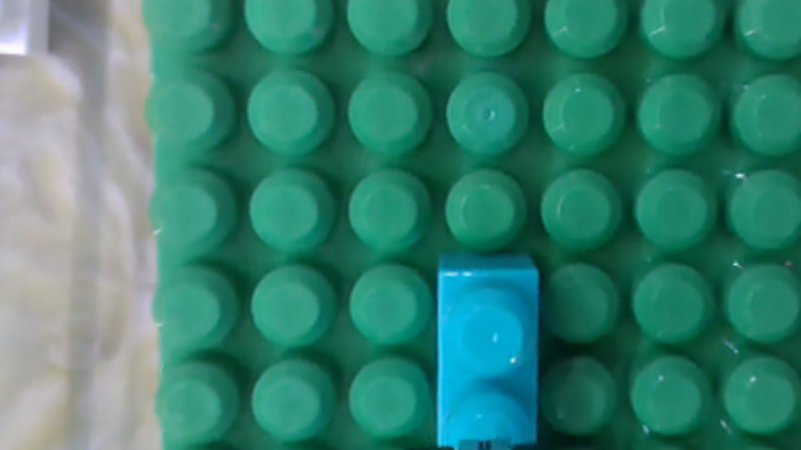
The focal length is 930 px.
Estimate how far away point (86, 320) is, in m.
0.36
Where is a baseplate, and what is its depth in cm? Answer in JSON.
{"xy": [766, 146], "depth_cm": 31.0}
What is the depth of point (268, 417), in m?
0.31
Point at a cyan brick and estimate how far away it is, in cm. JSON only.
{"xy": [488, 349], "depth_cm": 27.7}
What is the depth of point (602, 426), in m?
0.32
